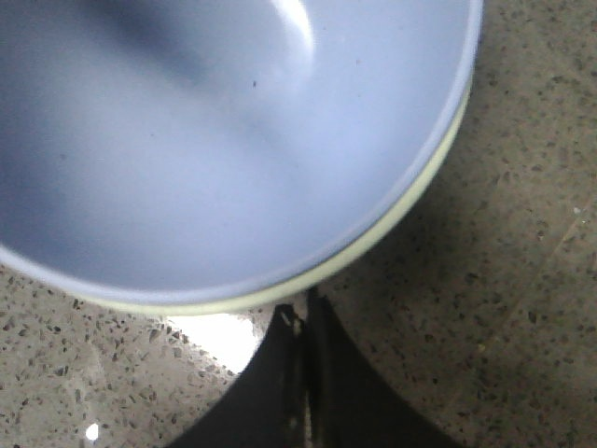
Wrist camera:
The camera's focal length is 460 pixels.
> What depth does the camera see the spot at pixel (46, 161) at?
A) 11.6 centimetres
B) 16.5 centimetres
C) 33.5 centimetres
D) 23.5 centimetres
A
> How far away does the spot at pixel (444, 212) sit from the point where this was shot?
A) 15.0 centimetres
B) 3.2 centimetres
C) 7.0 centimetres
A
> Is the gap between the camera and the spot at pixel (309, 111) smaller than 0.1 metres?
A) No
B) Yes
A
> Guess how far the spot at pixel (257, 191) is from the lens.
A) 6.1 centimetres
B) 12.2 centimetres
B
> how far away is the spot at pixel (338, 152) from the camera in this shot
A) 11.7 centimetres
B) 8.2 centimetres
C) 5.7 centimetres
A
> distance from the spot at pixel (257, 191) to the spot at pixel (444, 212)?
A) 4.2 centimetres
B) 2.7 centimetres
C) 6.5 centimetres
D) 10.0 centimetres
C
